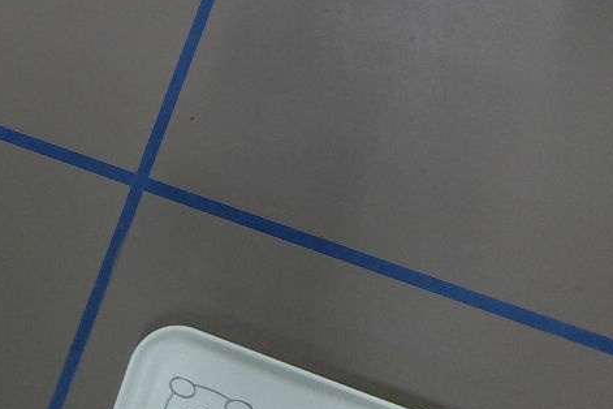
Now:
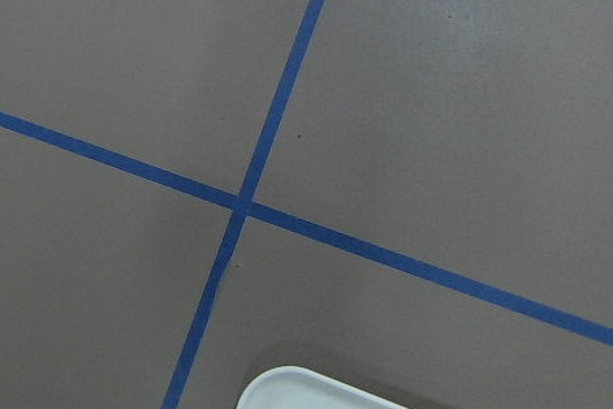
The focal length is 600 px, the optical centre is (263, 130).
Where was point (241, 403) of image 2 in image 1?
[133, 360]
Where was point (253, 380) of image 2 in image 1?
[144, 339]
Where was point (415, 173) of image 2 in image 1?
[295, 151]
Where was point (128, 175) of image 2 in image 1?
[36, 155]
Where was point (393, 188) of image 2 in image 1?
[275, 164]
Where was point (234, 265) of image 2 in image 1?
[132, 235]
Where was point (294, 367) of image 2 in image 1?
[183, 327]
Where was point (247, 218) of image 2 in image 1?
[144, 193]
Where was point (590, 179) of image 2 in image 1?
[449, 153]
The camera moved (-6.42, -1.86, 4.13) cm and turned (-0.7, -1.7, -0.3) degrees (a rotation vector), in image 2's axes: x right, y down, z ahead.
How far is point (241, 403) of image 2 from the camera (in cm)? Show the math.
Same point in image 1: (133, 360)
Lens distortion: small
Without the rotation = (133, 360) rotated by (0.7, 1.7, 0.3) degrees = (151, 350)
Parallax in x = 151 - 241 = -90 px
Pixels from centre = 151 - 263 = -112 px
Depth = (focal length · move right - pixels from centre · move ahead) / parallax = (600 · (-6.42) - (-112) · 4.13) / (-90) = (-3852 - (-462.56)) / (-90) = -3389.44 / (-90) = 37.7 cm
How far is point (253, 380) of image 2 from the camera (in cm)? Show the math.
Same point in image 1: (144, 339)
Lens distortion: small
Without the rotation = (144, 339) rotated by (0.7, 1.7, 0.3) degrees = (162, 329)
Parallax in x = 162 - 253 = -91 px
Pixels from centre = 162 - 263 = -101 px
Depth = (focal length · move right - pixels from centre · move ahead) / parallax = (600 · (-6.42) - (-101) · 4.13) / (-91) = (-3852 - (-417.13)) / (-91) = -3434.87 / (-91) = 37.7 cm
